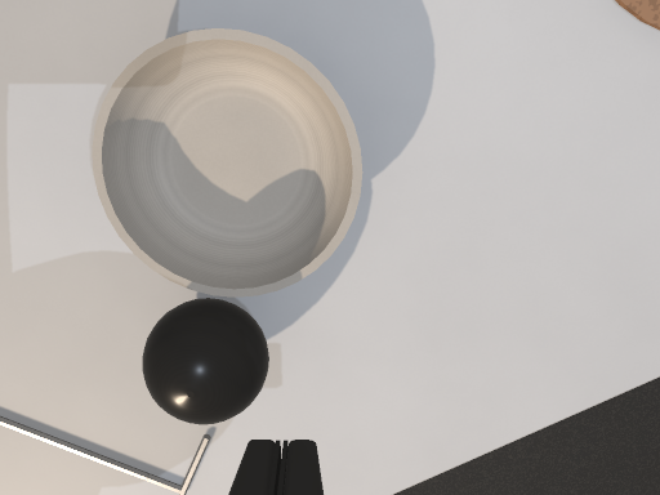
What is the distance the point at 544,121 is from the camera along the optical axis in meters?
0.200

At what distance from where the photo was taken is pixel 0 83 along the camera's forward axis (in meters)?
0.205

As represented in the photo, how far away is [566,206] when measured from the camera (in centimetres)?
20.9

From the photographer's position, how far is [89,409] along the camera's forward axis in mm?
245

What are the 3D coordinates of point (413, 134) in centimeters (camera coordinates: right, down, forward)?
(2.8, -3.8, 20.4)

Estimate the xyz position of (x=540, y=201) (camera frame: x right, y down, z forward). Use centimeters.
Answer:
(7.2, -1.6, 20.9)

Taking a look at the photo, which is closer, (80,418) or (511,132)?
(511,132)

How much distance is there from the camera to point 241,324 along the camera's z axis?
7.93 inches

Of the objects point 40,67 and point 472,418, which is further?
point 472,418

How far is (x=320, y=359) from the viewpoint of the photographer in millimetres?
233

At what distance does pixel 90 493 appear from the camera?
259 mm

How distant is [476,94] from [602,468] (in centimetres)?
93.5

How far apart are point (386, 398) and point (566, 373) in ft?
0.226

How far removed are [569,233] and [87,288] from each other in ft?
0.577

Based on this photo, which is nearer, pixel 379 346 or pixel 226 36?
pixel 226 36

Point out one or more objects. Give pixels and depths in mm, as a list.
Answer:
- hex key (112, 462): 251 mm
- ball (205, 361): 190 mm
- bowl (227, 163): 206 mm

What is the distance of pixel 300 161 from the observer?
0.204 meters

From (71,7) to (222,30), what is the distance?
0.057 metres
